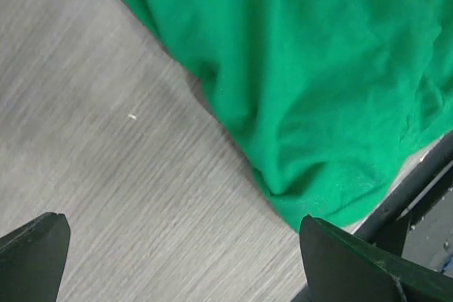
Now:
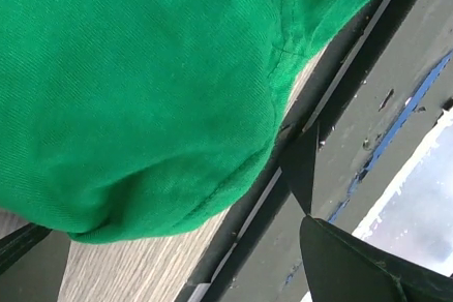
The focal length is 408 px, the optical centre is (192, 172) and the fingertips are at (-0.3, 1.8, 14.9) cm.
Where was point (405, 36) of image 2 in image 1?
out of view
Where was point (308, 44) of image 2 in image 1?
[420, 137]
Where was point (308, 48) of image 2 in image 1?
[419, 139]
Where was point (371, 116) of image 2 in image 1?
out of view
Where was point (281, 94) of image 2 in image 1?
[397, 162]
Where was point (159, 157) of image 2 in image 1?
[339, 154]
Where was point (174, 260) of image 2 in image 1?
[287, 276]
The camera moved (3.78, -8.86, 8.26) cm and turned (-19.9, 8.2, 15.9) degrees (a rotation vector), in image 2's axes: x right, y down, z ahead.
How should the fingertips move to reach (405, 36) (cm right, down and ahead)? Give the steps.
Same point in image 1: out of view, so can't triangulate
Depth by eye: about 20.7 cm
Right of the camera: about 11.0 cm
Down from the camera: about -7.0 cm
From the fingertips = (right, down, depth) - fingertips = (11.0, -7.0, 20.7) - (-0.3, 1.8, 14.9) = (11.3, -8.8, 5.8) cm
Between the fingers? no
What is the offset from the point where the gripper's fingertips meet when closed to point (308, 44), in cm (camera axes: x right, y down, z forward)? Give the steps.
Same point in image 1: (420, 137)
Lens distortion: small
With the camera's turn undone = (420, 137) rotated by (19.9, -8.2, -15.9) degrees = (332, -67)
Parallax in y = -67 - 44 = -111 px
Pixels from centre = -67 - 172 = -239 px
Depth = (focal length * move down - pixels from centre * move ahead) / parallax = (408 * (-8.86) - (-239) * 8.26) / (-111) = (-3614.88 - (-1974.14)) / (-111) = -1640.74 / (-111) = 14.8 cm
Right of the camera = (x - centre x) * depth / focal length = (308 - 192) * 14.8 / 408 = 4.2 cm
Down from the camera = (y - centre y) * depth / focal length = (44 - 172) * 14.8 / 408 = -4.6 cm
From the fingertips = (right, down, depth) - fingertips = (4.2, -4.6, 14.8) - (-0.3, 1.8, 14.9) = (4.5, -6.4, -0.1) cm
Between the fingers? no
